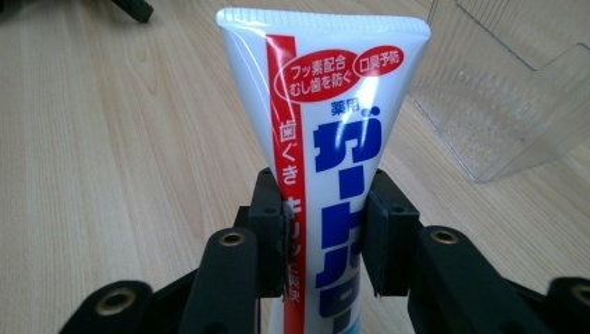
Operator: For this photo, is the toothpaste tube seen at x=334, y=159 or the surface at x=423, y=91 closer to the camera? (Use "unknown" if it's out of view.)
Robot: toothpaste tube seen at x=334, y=159
Operator: The surface at x=405, y=306 — depth in centimetres? Leave out the unit.
Robot: 16.8
Operator: is the surface at x=557, y=248 nearer to camera compared to the surface at x=157, y=82
Robot: Yes
